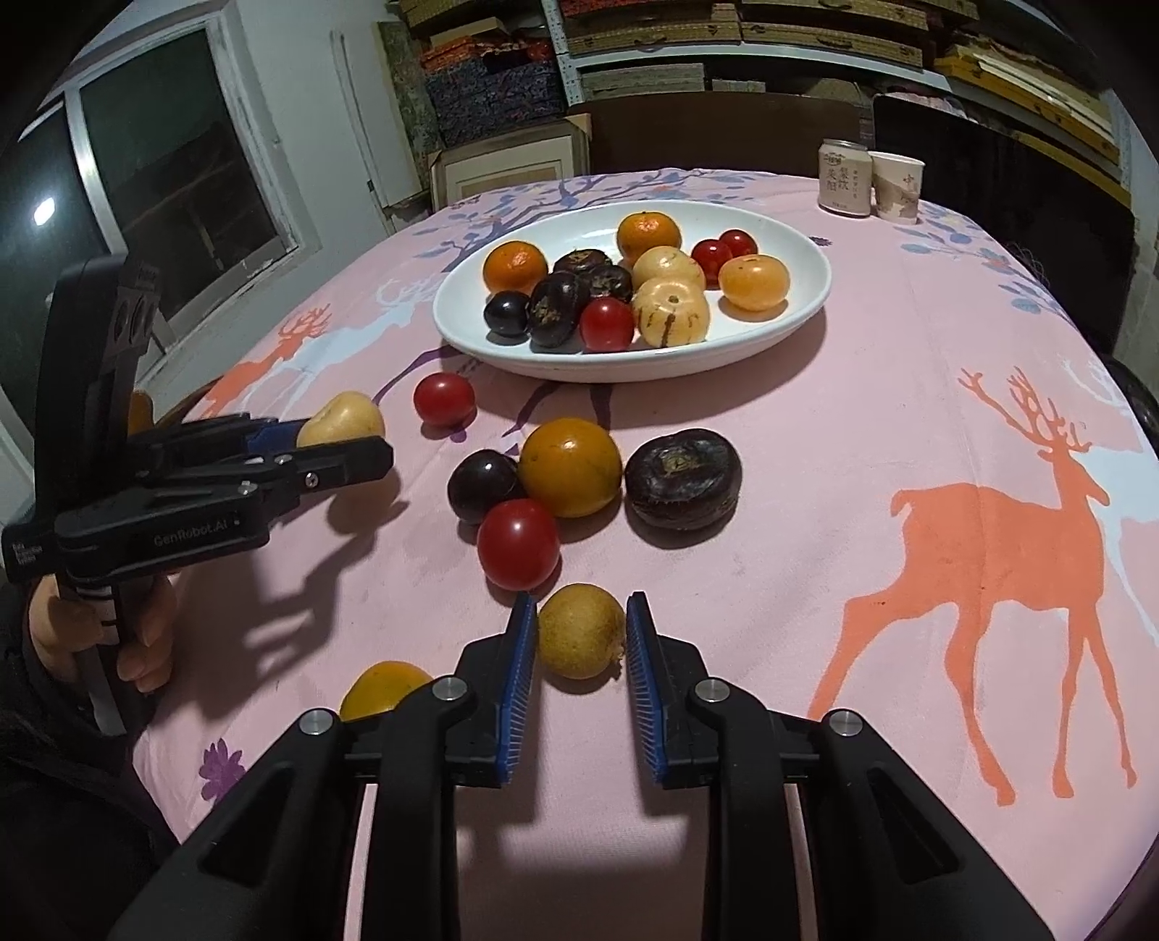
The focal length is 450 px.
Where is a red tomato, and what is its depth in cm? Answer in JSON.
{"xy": [516, 541], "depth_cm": 14.3}
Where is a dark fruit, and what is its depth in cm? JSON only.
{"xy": [681, 481], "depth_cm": 15.0}
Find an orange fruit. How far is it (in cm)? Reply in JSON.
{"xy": [516, 266], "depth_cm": 26.3}
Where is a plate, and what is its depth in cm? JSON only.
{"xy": [461, 299], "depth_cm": 28.2}
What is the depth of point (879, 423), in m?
0.173
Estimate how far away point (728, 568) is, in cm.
14.7
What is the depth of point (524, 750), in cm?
12.0
